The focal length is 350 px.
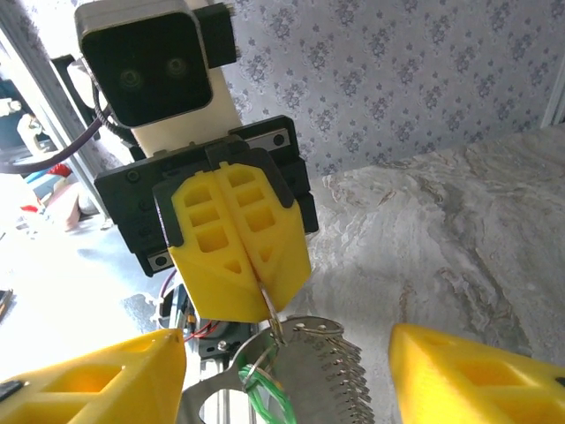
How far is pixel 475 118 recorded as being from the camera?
0.761 m

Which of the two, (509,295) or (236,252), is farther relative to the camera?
(509,295)

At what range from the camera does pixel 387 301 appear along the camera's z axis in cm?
46.7

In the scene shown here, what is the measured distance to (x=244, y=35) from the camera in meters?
0.592

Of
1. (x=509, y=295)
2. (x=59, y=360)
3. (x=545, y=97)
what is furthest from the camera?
(x=545, y=97)

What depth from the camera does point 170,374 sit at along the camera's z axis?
84 mm

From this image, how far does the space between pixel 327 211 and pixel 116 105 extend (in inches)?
20.60

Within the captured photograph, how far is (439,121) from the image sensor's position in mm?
752

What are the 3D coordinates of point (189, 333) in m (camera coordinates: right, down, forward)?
(-0.131, 0.168, 0.478)

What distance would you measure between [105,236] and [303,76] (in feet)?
1.643

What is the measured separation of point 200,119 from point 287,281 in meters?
0.095

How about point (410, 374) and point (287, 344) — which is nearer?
point (410, 374)

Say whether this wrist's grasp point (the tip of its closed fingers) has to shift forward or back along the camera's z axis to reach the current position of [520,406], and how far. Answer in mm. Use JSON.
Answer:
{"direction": "back", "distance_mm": 34}

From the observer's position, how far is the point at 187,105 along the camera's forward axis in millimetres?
146

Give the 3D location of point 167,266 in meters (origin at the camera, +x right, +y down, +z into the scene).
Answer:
(-0.064, 0.030, 0.190)

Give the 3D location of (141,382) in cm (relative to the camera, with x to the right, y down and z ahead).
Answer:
(-2.8, 3.4, 6.8)

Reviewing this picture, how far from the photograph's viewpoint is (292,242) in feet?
0.405

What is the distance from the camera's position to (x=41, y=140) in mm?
1041

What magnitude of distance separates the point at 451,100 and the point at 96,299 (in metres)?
0.781

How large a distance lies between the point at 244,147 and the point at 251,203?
1.42 inches

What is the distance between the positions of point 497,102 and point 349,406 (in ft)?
2.682

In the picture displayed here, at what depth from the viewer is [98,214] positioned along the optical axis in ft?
2.480

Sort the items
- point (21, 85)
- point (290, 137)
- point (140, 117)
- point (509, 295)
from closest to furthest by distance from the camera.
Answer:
1. point (140, 117)
2. point (290, 137)
3. point (509, 295)
4. point (21, 85)

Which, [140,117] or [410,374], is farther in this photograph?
[140,117]

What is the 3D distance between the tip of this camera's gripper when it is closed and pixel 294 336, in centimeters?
2.2

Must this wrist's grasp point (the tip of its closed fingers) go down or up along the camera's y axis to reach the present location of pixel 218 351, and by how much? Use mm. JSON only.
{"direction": "down", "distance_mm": 144}

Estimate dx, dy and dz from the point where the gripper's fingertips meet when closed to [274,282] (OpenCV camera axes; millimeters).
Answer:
(-4, -12, 20)
